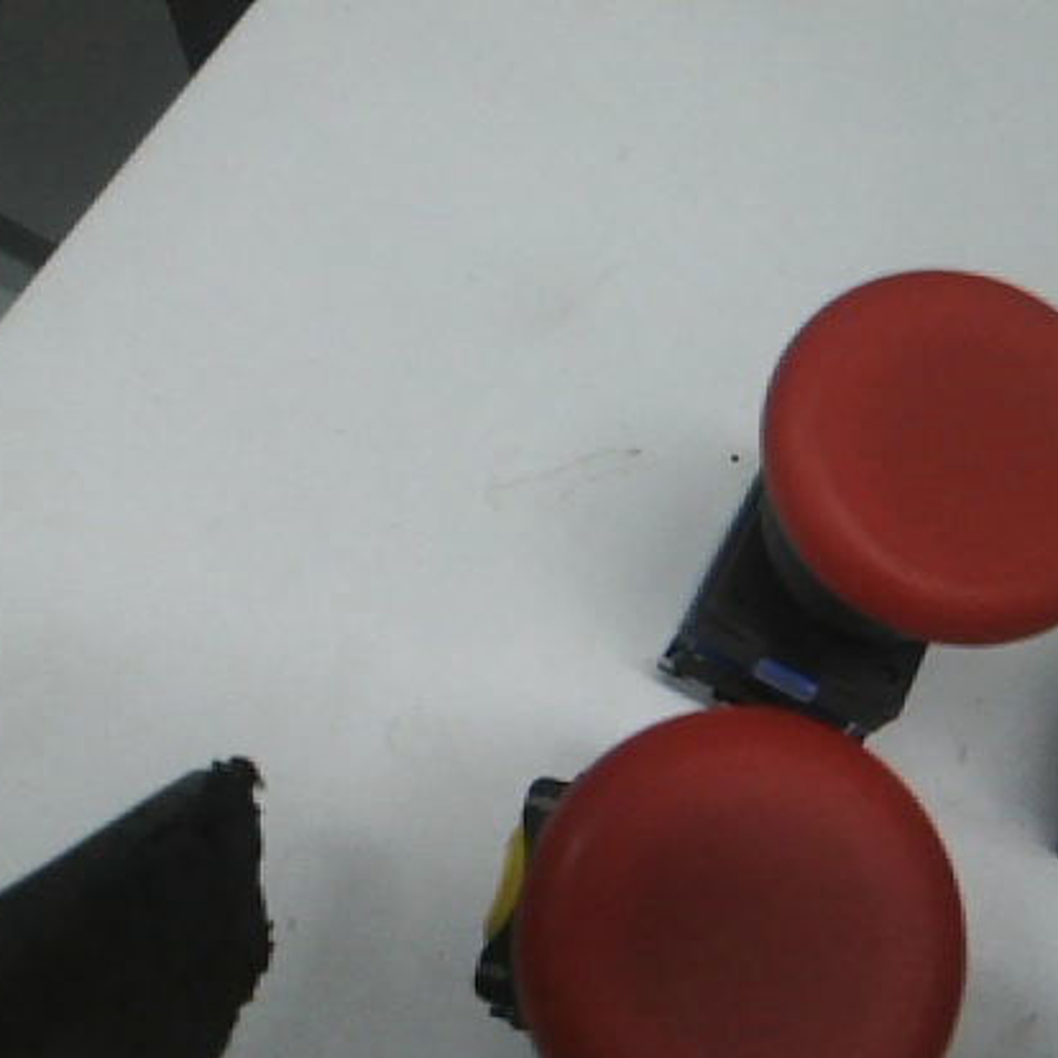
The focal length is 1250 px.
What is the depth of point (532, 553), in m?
0.190
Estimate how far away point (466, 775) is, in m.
0.179
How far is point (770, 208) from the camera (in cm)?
21.3
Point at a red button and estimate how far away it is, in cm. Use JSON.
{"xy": [739, 926], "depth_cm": 10.4}
